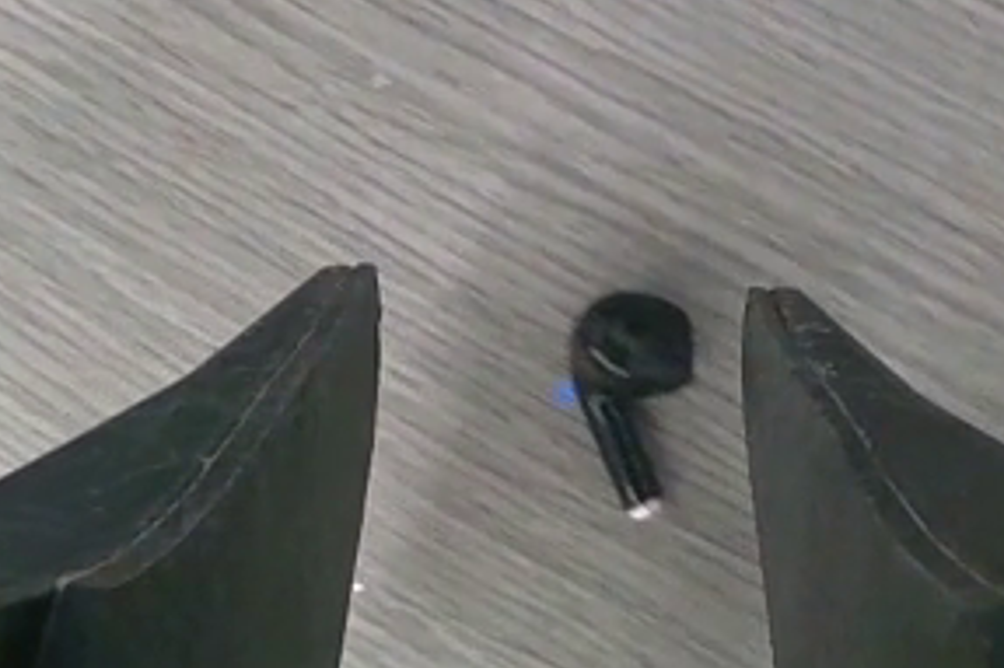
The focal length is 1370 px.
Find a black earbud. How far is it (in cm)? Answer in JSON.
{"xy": [631, 354], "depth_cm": 19.1}
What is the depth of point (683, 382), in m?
0.192
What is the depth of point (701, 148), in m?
0.203
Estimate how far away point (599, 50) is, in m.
0.207
